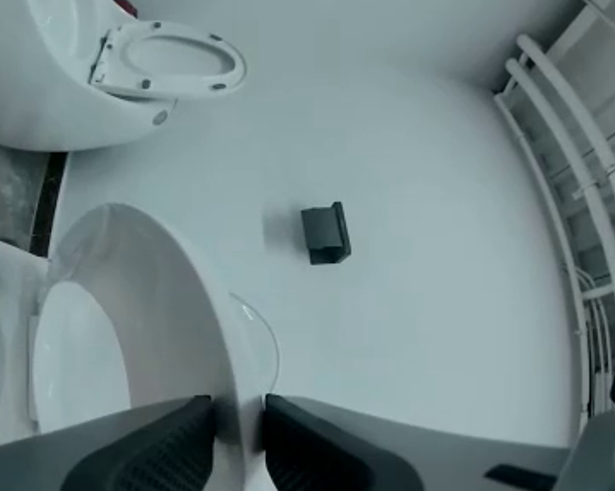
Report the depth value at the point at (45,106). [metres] Maybe 0.360m.
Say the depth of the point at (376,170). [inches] 42.1in from the camera.
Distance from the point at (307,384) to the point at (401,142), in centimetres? It comes to 107.5cm.
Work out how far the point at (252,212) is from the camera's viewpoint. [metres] Somewhere near 0.854m.
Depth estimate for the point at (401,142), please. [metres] It's about 1.178m away.
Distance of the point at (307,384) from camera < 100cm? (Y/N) Y
